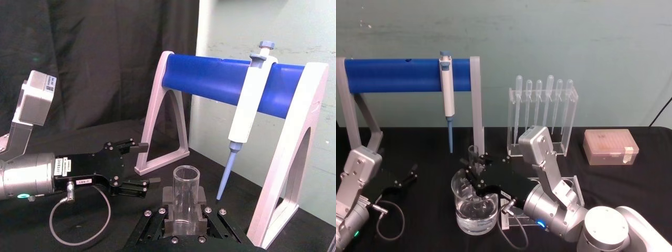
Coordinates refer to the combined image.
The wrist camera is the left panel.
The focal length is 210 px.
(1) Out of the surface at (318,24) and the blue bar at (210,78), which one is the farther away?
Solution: The surface at (318,24)
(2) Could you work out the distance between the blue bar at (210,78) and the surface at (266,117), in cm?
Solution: ~46.8 centimeters
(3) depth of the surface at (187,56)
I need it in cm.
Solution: ~39.8 centimeters
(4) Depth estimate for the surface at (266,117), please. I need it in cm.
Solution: ~73.1 centimeters
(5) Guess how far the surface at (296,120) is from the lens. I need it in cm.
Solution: ~24.9 centimeters
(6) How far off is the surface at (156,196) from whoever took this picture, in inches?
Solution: ~16.8 inches
